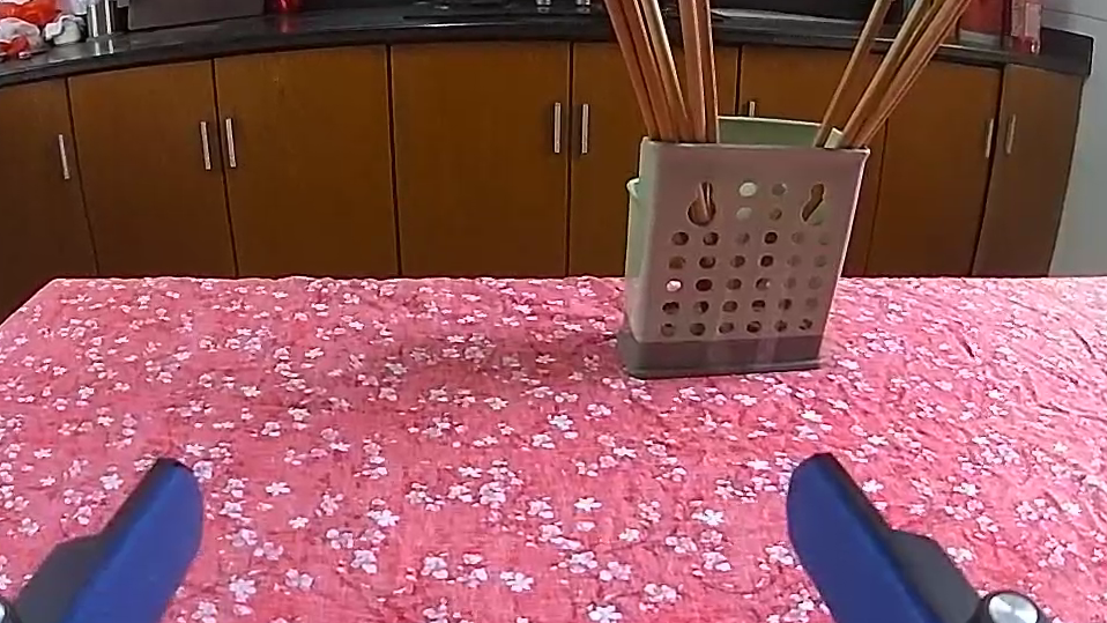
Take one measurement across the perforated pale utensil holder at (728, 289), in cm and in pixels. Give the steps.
True span ≈ 15.5 cm
Edges: (734, 371), (751, 118)
Apparent span = √((751 - 734)² + (371 - 118)²) = 254 px
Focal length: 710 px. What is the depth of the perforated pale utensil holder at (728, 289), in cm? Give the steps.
Distance from the camera = focal length × true span / apparent span = 710 × 15.5 / 254 = 43.3 cm
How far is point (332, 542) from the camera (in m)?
0.291
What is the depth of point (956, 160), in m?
1.579
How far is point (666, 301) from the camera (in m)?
0.400
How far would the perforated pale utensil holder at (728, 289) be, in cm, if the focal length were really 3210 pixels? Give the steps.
Distance from the camera = focal length × true span / apparent span = 3210 × 15.5 / 254 = 195.9 cm
